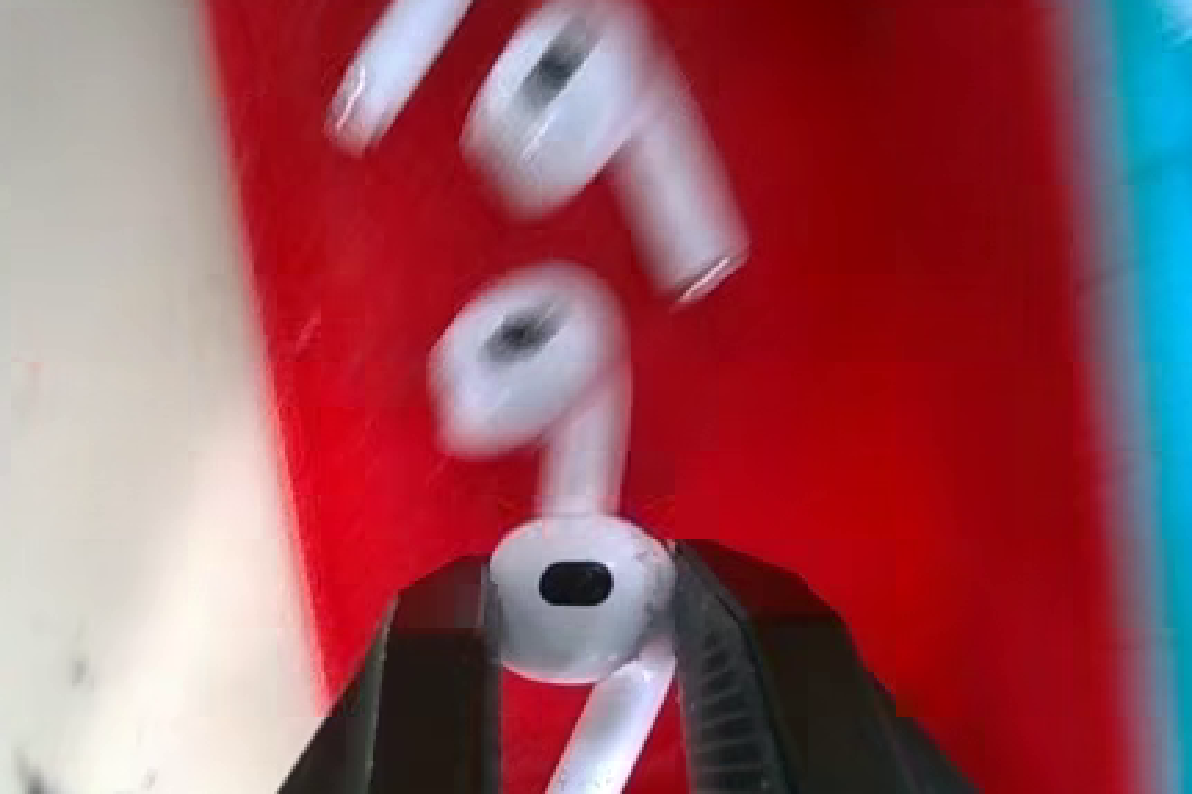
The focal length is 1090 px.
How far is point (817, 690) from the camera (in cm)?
7.2
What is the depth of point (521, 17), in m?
0.128
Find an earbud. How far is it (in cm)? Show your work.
Location: (582, 95)
Opposite edges: (516, 35), (723, 276)
Apparent size = sqrt((723 - 516)^2 + (276 - 35)^2) = 318 px
Physical size ≈ 3.8 cm
Distance = focal length * physical size / apparent size = 1090 * 3.8 / 318 = 13.0 cm
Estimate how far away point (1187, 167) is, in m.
0.132
